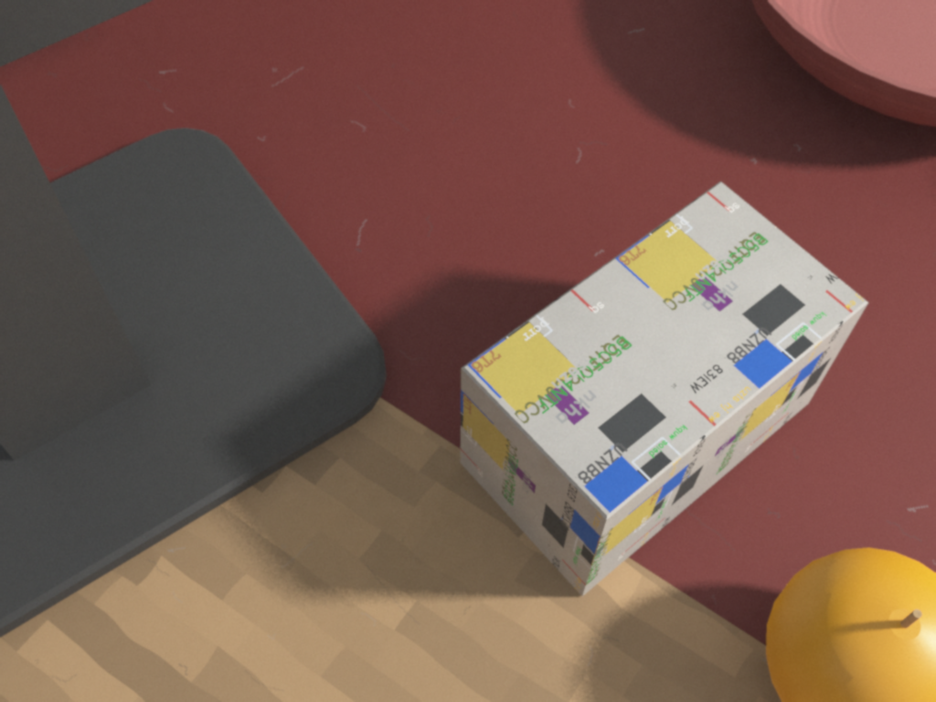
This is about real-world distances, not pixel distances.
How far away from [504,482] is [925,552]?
15.6 cm

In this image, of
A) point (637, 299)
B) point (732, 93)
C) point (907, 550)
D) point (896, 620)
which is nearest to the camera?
point (896, 620)

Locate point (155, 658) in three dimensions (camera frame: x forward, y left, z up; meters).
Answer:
(0.368, 0.106, -0.105)

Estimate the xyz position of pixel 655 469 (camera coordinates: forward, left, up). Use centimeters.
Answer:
(32.6, -5.7, -3.6)

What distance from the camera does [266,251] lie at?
0.444m

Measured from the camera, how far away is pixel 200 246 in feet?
1.459

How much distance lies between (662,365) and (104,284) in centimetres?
22.9

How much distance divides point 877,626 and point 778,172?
0.758ft

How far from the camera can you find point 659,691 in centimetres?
36.4

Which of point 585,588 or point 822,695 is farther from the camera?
point 585,588

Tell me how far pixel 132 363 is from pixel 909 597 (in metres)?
0.273

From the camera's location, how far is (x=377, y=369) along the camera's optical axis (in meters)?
0.416

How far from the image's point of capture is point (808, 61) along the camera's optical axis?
0.463 meters

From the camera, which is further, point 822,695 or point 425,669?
point 425,669

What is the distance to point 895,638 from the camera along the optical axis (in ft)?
1.031

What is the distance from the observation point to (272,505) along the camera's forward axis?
39.7cm

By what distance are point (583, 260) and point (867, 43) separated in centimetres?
19.0

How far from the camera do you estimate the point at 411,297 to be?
1.462 ft

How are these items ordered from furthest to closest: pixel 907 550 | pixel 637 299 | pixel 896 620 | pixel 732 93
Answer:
pixel 732 93
pixel 907 550
pixel 637 299
pixel 896 620

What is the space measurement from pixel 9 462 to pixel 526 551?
19.1cm

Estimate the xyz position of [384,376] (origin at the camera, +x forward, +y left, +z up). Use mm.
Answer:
(418, 32, -10)

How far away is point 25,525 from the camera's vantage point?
1.253 feet

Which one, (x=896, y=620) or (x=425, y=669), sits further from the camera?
(x=425, y=669)
